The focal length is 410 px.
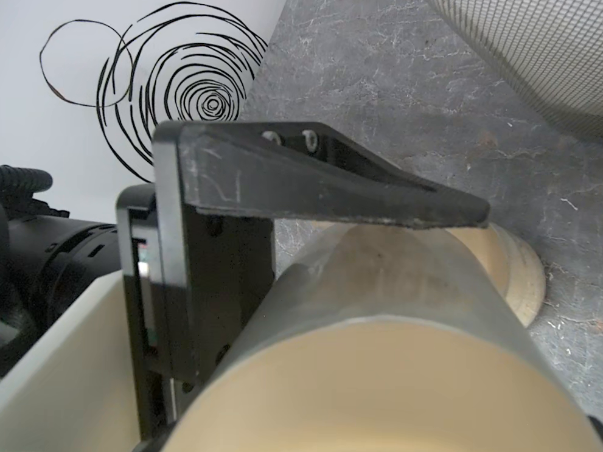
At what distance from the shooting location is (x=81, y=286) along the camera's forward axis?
156mm

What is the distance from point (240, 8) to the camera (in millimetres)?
748

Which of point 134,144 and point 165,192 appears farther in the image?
point 134,144

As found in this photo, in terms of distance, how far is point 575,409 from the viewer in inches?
2.75

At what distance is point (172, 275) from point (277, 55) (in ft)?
2.106

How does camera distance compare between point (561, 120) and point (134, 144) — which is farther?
point (134, 144)

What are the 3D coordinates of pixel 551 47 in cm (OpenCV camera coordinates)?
(12.7, -8.5, 18.4)

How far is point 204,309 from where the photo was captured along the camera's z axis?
0.123 meters

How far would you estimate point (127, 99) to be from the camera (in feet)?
2.388

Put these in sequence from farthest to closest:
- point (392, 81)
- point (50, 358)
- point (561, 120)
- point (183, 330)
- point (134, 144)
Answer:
point (134, 144)
point (392, 81)
point (561, 120)
point (183, 330)
point (50, 358)

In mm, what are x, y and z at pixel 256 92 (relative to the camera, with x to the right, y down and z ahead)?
(-69, -215, 722)

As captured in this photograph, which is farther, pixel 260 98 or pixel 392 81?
pixel 260 98

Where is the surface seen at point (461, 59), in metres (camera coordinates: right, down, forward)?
(0.172, -0.166, 0.405)

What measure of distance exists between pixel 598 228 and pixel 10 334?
348 mm

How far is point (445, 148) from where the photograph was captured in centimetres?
40.1

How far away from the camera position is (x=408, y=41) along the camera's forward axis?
18.48 inches

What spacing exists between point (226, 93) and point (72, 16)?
241mm

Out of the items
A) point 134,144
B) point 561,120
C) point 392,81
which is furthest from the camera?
point 134,144

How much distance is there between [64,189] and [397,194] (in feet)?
2.462

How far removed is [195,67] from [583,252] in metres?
0.676

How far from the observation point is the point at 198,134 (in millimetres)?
107

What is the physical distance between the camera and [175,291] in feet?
0.392
